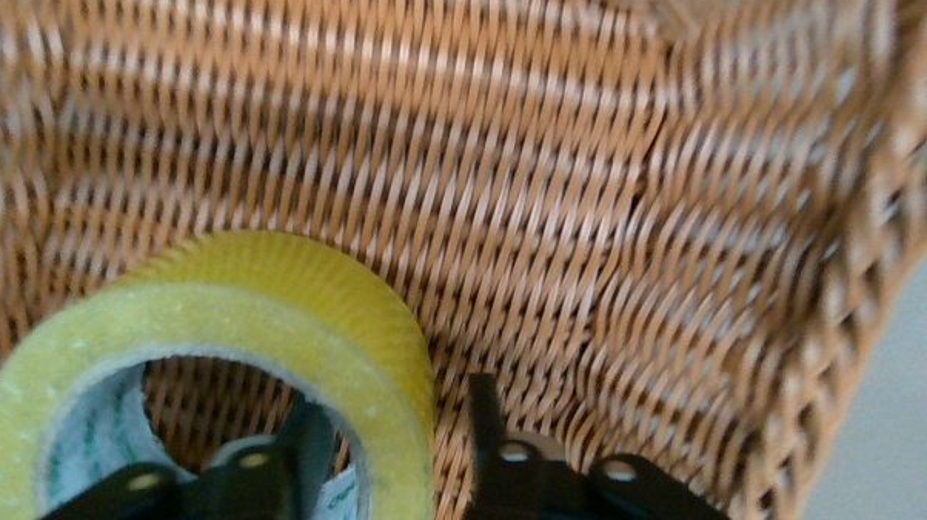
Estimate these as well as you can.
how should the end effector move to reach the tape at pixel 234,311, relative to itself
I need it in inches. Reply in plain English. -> Relative to the jaws and in their own frame, the tape at pixel 234,311 is 1.3 in to the left, 1.5 in up and 1.2 in back.
